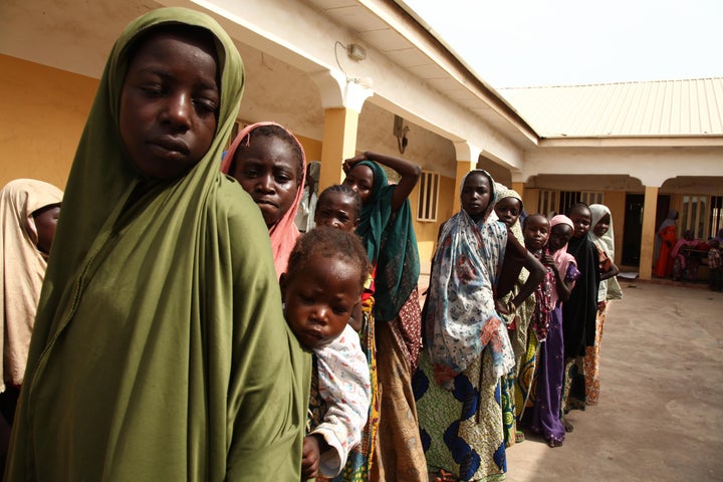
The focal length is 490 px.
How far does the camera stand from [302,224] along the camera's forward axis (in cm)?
502

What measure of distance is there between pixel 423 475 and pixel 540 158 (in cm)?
1295

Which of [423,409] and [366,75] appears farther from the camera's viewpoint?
[366,75]

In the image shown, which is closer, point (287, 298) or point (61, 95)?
point (287, 298)

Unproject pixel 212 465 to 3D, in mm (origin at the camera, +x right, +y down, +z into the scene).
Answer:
(-249, 375, 822)

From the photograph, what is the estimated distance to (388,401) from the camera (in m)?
2.39

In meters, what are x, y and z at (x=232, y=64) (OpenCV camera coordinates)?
(-0.25, -0.34, 0.96)

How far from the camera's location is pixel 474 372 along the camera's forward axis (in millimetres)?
2838

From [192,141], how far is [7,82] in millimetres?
4351

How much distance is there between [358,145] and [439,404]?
6.78m

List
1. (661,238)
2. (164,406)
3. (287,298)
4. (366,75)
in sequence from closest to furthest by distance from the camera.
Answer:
(164,406) → (287,298) → (366,75) → (661,238)

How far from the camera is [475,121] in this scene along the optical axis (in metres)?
9.70

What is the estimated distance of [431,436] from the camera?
9.71 ft

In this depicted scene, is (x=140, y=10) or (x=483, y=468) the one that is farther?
(x=140, y=10)

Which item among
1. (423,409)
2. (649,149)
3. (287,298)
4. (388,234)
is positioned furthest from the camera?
(649,149)

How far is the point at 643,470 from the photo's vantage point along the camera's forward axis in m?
3.27

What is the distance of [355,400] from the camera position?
127 centimetres

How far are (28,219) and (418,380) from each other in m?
2.20

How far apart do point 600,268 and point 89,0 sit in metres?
5.36

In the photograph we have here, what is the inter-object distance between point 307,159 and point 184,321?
24.5 ft

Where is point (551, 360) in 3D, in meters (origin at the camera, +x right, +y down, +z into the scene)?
(1.46, 0.92, 3.78)

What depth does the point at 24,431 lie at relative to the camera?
0.96 m

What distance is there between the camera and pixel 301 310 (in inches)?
51.3
